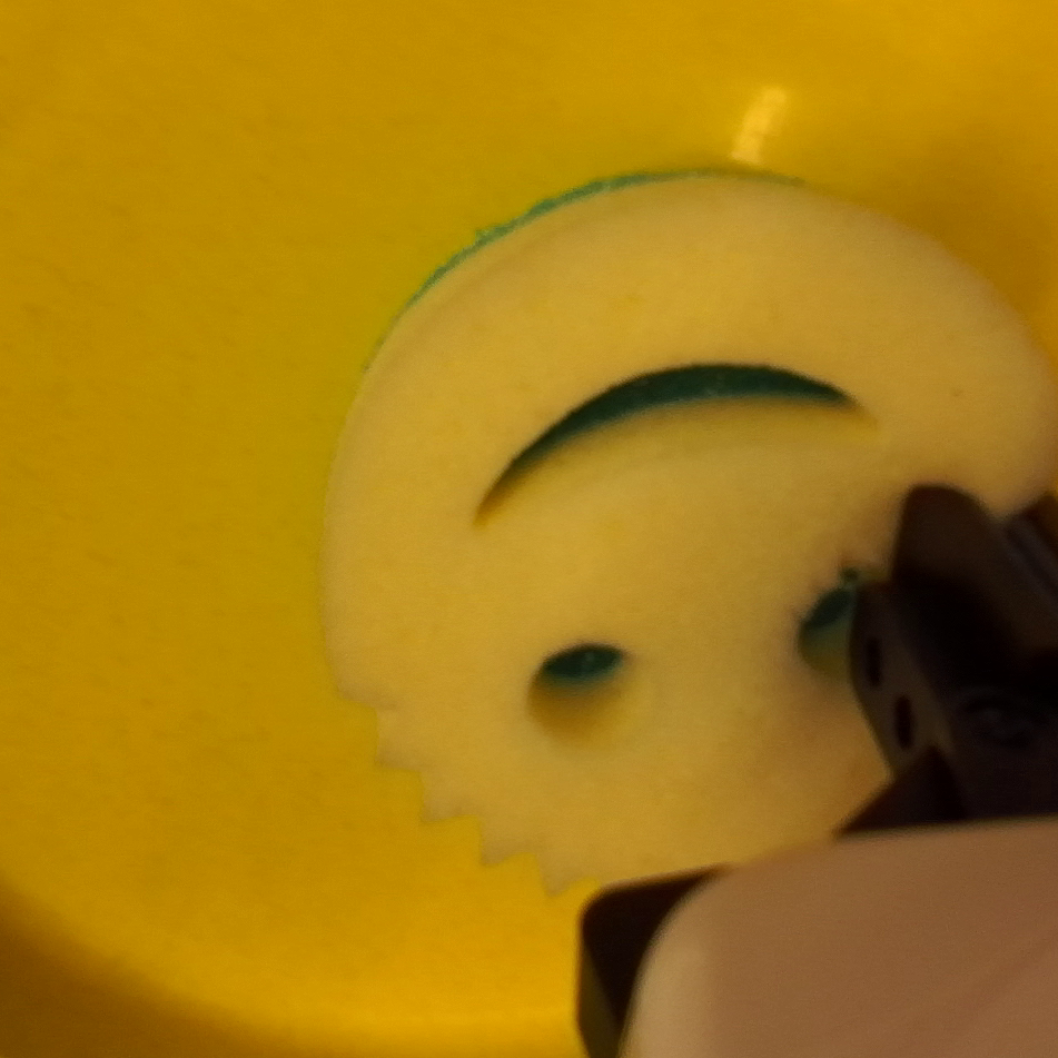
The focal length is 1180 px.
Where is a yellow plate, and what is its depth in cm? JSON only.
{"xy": [108, 446], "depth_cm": 17.5}
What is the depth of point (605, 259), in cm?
13.4
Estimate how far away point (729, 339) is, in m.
0.139
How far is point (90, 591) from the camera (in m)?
0.184
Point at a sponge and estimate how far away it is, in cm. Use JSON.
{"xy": [711, 502], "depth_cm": 14.7}
